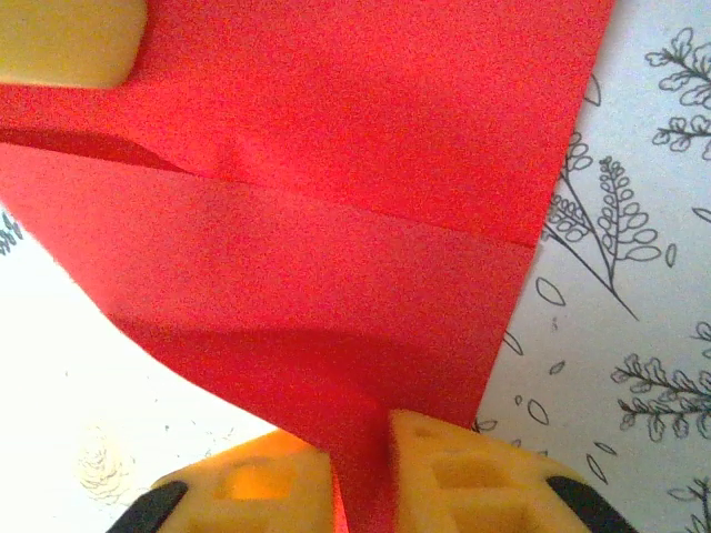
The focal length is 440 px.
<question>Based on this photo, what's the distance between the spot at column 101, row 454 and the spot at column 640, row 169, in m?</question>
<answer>about 0.160 meters</answer>
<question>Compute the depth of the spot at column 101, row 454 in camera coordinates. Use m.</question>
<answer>about 0.134 meters</answer>
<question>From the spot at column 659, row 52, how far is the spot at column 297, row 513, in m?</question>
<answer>about 0.090 meters</answer>
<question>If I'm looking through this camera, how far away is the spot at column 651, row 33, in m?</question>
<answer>about 0.072 meters</answer>
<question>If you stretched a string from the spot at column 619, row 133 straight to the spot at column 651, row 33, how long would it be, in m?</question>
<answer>about 0.016 meters</answer>
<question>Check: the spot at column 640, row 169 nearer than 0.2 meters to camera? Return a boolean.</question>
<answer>true</answer>
